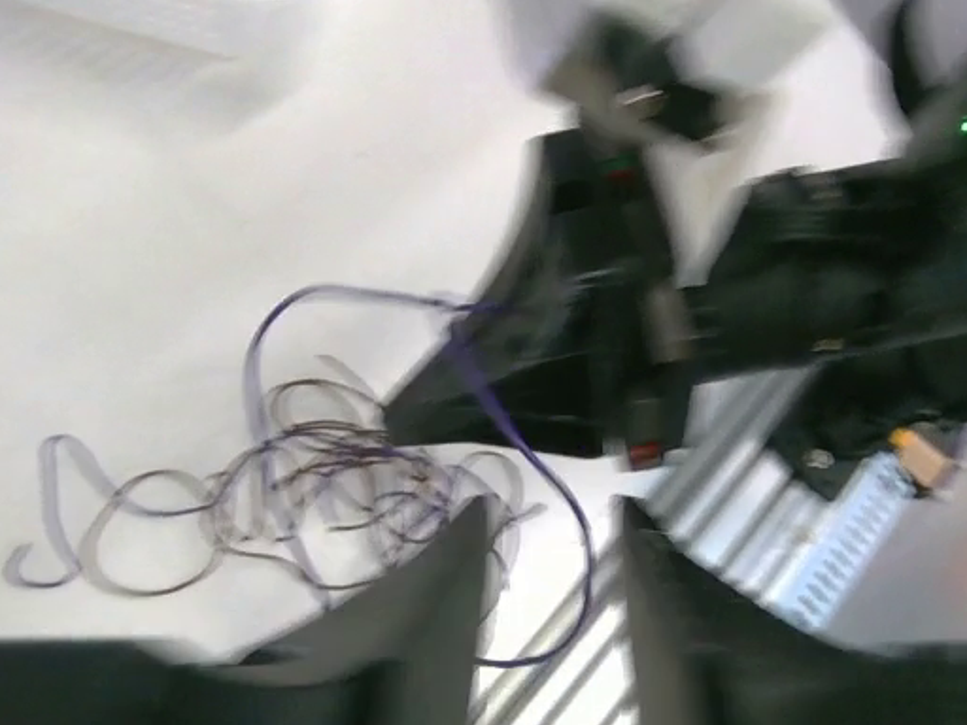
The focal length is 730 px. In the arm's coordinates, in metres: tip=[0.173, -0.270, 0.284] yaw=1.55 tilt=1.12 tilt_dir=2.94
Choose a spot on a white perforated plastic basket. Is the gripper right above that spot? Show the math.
White perforated plastic basket: pixel (235, 10)
Going straight down, the gripper lands at: (357, 565)
Offset right in the picture ≈ -0.079 m
Offset up in the picture ≈ 0.252 m
Picture right, in the arm's axes = (cos(yaw), sin(yaw)) = (cos(1.55), sin(1.55)) = (0.021, 1.000)
Picture up, in the arm's axes = (-sin(yaw), cos(yaw)) = (-1.000, 0.021)
Move = offset right · picture right + offset up · picture up = -0.079 · (0.021, 1.000) + 0.252 · (-1.000, 0.021) = (-0.254, -0.074) m
Target = tip + move = (0.173, -0.270) + (-0.254, -0.074) = (-0.081, -0.344) m
Distance to move = √((-0.254)² + (-0.074)²) = 0.265 m
Lined up (within 0.02 m)? 0.265 ≥ 0.02, so no
